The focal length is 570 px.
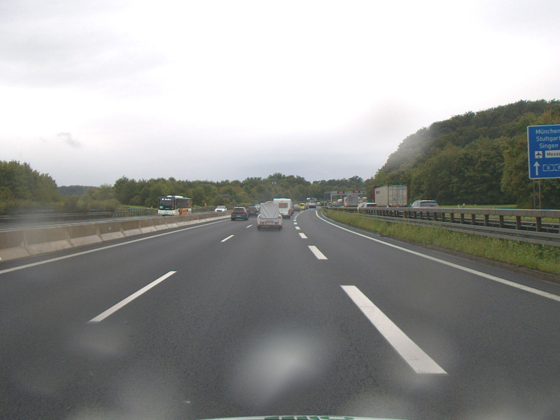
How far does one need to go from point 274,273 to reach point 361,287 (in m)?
3.02

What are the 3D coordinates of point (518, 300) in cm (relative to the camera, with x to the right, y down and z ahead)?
(407, 147, 964)

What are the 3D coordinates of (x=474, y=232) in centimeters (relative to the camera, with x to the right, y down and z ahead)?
(682, 75, 1986)

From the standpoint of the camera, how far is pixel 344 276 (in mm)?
12754

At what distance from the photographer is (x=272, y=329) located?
7167 mm

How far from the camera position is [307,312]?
27.5ft

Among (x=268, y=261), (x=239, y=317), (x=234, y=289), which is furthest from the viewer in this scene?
(x=268, y=261)

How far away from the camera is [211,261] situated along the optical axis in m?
16.1

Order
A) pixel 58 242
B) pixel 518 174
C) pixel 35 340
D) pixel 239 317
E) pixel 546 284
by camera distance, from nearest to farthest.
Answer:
pixel 35 340 → pixel 239 317 → pixel 546 284 → pixel 58 242 → pixel 518 174

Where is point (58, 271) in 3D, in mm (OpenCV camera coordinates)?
(-5344, 1422, 13638)

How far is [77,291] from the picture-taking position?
1043 centimetres

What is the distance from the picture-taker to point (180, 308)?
8.72 metres

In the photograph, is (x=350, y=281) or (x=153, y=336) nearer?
(x=153, y=336)

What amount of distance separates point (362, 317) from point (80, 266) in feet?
30.0

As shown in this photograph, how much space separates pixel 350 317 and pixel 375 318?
357 millimetres

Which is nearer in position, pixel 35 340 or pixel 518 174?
pixel 35 340

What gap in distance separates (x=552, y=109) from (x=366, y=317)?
7093 cm

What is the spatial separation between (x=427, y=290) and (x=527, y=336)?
387 centimetres

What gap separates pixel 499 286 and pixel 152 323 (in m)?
7.24

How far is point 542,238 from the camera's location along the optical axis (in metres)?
15.0

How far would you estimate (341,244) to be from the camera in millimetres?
23972

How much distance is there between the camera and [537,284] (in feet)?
38.6

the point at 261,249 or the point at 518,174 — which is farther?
the point at 518,174
